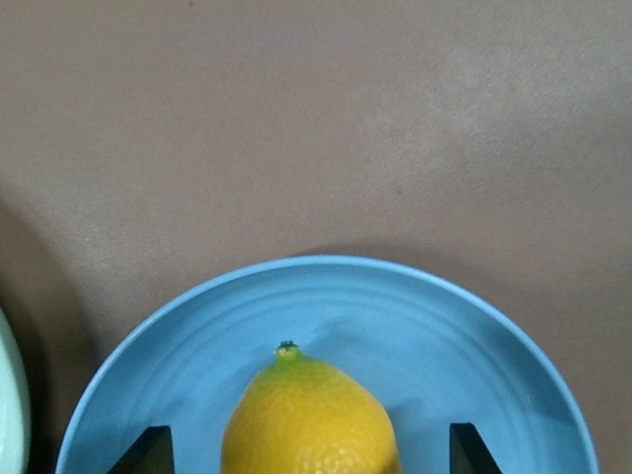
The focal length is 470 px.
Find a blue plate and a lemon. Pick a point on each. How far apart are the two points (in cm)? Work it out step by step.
Blue plate: at (439, 355), depth ≈ 17.3 cm
Lemon: at (309, 463), depth ≈ 12.5 cm
Difference in the image plane ≈ 4.8 cm
Depth difference = 17.3 - 12.5 = 4.8 cm
Straight-line distance = √(difference in the image plane² + depth difference²) = √(4.8² + 4.8²) = 6.8 cm
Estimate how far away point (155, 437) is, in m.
0.14
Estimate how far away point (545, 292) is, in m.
0.18
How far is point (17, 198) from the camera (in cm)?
17.9
